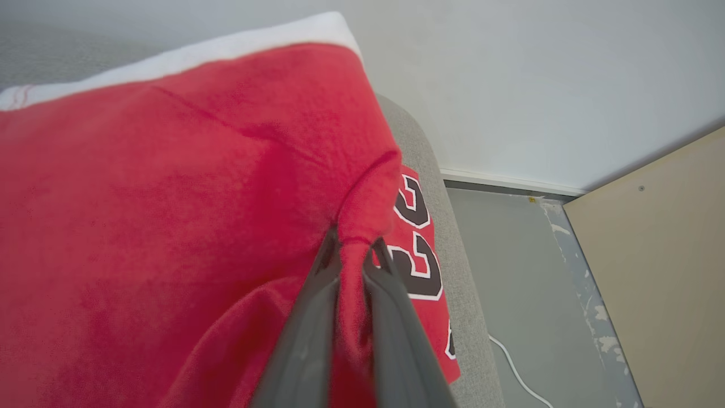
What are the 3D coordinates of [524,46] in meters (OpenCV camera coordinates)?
(0.217, -0.238, 0.361)

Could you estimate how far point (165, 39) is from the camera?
1.032 ft

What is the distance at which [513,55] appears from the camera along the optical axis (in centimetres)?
37.2

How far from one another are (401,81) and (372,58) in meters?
0.055

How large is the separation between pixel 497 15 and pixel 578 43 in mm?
144

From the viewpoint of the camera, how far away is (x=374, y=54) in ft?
1.173

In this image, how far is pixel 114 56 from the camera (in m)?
0.194

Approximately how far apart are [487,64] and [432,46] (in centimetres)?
9.0

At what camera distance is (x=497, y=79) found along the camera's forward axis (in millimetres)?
403

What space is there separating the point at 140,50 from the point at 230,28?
0.435ft

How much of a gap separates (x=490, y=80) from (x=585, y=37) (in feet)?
0.435

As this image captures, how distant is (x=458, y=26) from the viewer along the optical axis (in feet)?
1.095

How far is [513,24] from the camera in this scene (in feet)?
1.099

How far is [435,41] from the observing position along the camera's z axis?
0.348 m

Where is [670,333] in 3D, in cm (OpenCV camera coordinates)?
(75.4, 26.5, 63.3)

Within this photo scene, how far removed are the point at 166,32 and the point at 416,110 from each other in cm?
34.2

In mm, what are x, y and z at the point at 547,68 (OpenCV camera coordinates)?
(272, -229, 396)

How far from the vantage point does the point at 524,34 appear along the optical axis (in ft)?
1.138
